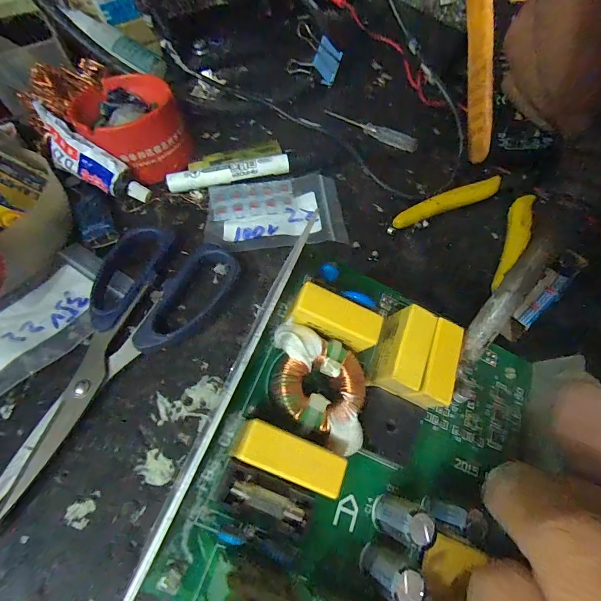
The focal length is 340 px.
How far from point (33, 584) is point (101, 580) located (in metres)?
0.029

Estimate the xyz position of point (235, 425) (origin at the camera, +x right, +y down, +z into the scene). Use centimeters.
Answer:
(-1.9, 3.6, 9.8)

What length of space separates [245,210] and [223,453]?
0.614 ft

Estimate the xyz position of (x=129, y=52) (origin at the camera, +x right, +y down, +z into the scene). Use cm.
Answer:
(-16.3, -23.6, 32.5)

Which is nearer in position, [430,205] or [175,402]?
[175,402]

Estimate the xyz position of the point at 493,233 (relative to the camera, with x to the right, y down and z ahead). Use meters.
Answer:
(0.137, -0.047, 0.242)

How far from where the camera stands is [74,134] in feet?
0.816

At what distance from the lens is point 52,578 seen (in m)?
0.147

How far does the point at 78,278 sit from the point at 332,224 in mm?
176

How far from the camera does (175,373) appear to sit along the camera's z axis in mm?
190

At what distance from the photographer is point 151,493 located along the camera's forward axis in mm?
161

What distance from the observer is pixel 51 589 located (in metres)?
0.145

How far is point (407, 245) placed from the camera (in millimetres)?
240

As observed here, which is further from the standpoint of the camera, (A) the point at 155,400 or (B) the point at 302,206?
(B) the point at 302,206

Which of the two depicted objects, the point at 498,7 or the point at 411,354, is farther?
the point at 498,7

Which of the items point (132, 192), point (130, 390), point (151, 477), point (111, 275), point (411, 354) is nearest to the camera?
point (411, 354)

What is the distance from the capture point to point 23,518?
15.6cm

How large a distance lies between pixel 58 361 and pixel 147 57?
1.004ft

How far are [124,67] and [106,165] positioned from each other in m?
0.111

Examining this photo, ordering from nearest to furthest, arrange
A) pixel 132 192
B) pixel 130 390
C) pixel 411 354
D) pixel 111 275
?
pixel 411 354
pixel 130 390
pixel 111 275
pixel 132 192

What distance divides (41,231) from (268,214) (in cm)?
15.3

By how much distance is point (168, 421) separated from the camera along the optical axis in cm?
17.7

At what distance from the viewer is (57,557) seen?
15.1 centimetres
